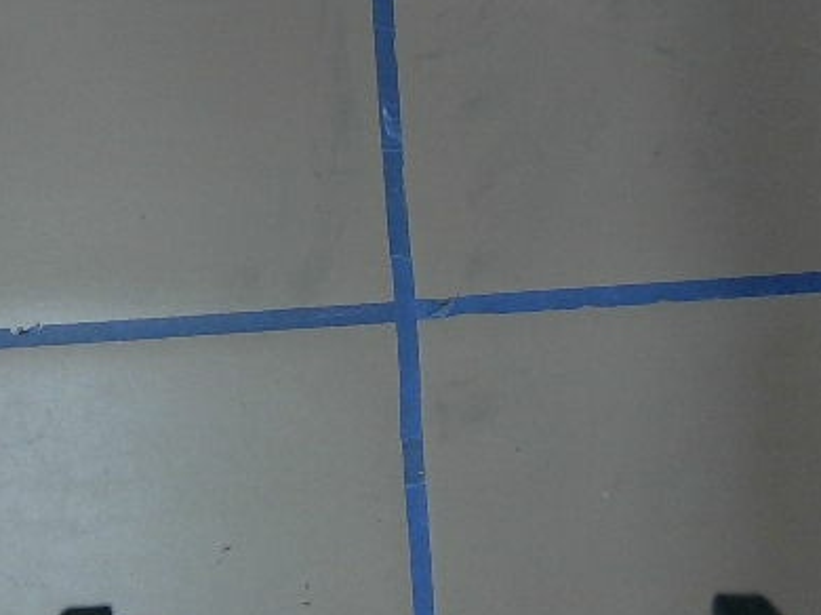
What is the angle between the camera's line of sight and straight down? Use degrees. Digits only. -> 6
